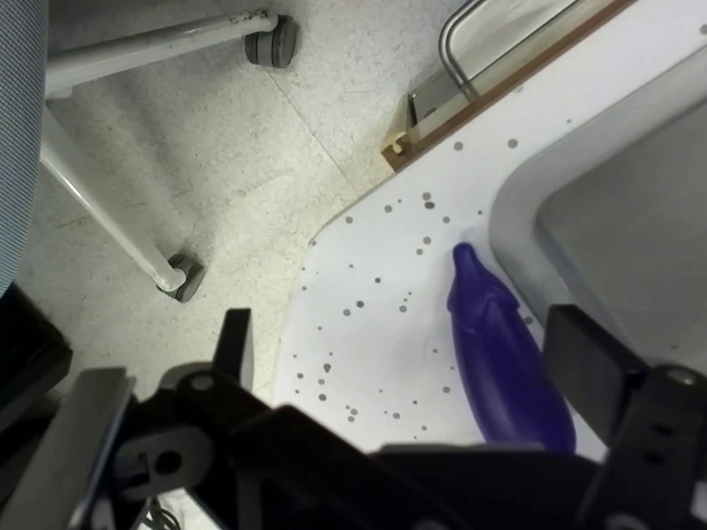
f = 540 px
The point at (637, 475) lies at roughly 82 millimetres from the camera.
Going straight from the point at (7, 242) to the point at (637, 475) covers 406 millimetres.
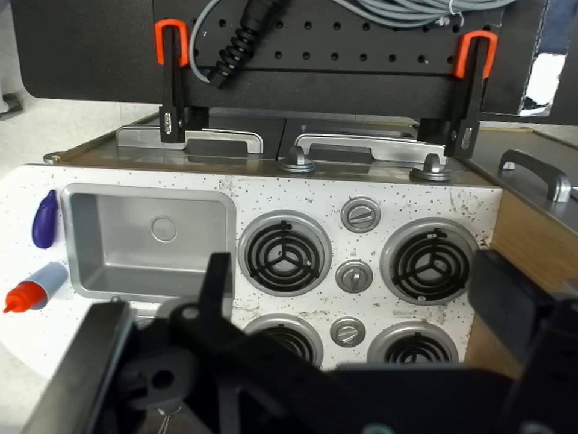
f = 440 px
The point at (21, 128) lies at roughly 1139 millimetres from the camera.
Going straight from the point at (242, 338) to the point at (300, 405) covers 24 millimetres.
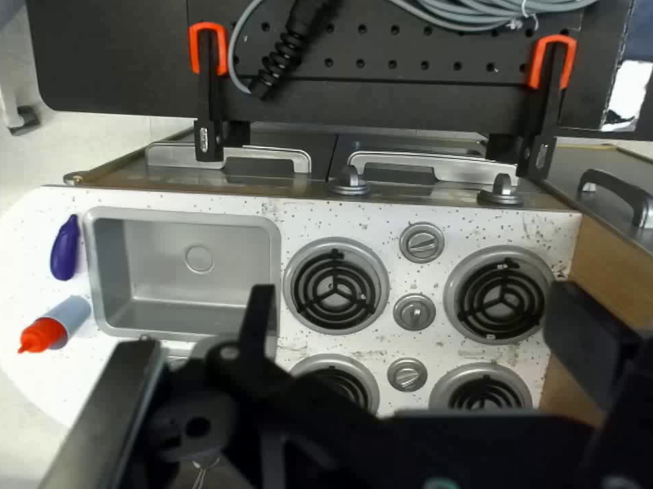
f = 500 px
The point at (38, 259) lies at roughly 655 millimetres from the camera.
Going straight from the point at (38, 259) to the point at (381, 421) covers 689 millimetres.
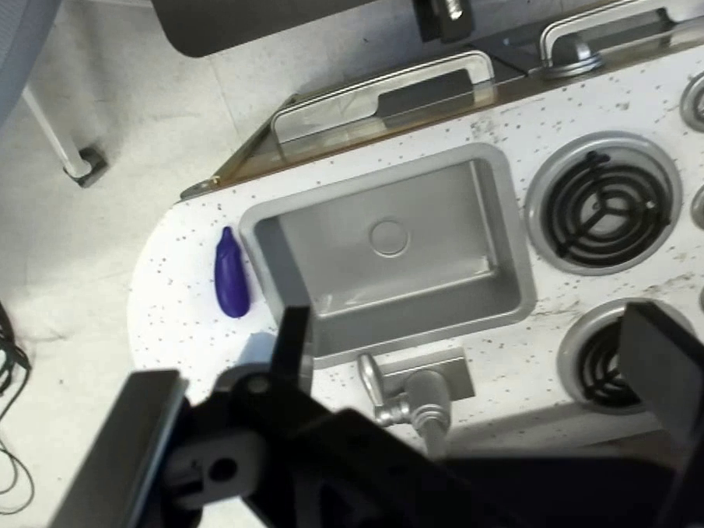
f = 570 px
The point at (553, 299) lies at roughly 538 millimetres from the camera.
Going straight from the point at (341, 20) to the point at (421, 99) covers 445 millimetres.
